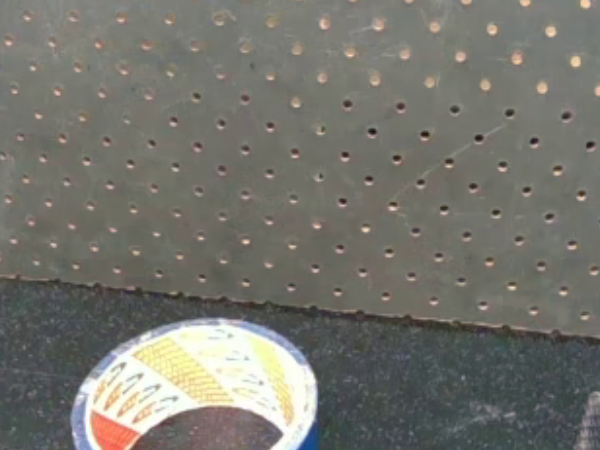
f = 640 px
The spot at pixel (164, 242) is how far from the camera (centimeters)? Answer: 35.8
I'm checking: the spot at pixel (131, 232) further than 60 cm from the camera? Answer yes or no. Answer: No
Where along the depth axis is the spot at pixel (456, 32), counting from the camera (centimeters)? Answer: 28.9
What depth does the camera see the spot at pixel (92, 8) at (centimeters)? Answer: 31.3
